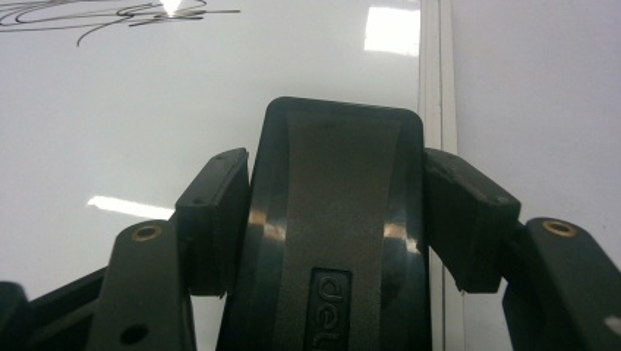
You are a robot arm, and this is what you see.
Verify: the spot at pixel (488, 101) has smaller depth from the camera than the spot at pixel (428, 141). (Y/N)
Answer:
N
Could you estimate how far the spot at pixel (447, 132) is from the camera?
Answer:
~146 millimetres
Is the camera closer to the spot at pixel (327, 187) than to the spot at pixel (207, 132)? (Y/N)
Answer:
Y
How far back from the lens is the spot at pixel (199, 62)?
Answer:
~174 millimetres
